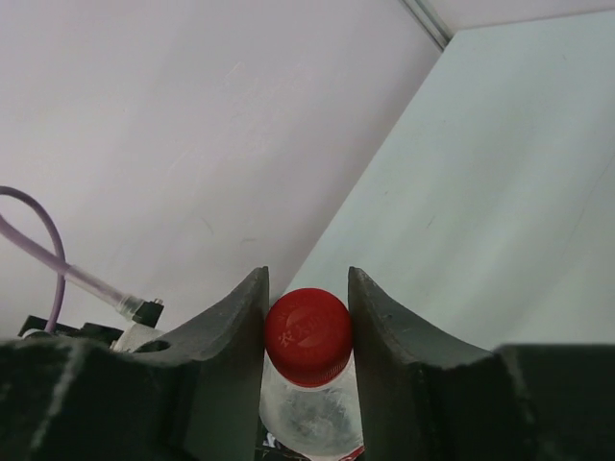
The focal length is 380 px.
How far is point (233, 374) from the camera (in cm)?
8.1
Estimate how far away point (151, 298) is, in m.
0.783
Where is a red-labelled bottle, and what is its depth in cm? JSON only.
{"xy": [310, 412], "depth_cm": 19.6}
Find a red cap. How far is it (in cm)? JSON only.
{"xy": [308, 330], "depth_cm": 12.0}
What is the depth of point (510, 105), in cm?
59.5
